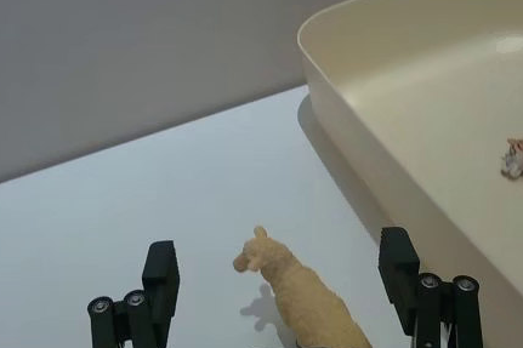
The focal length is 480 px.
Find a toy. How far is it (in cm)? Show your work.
Location: (311, 308)
Opposite edges: (281, 317), (322, 283)
Size in the image = √((322 − 281)² + (317 − 283)²) = 53 px
Physical size ≈ 2.5 cm
Depth = focal length × physical size / size in the image = 480 × 2.5 / 53 = 22.6 cm
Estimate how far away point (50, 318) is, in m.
0.293
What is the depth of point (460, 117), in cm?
37.2
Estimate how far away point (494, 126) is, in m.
0.357
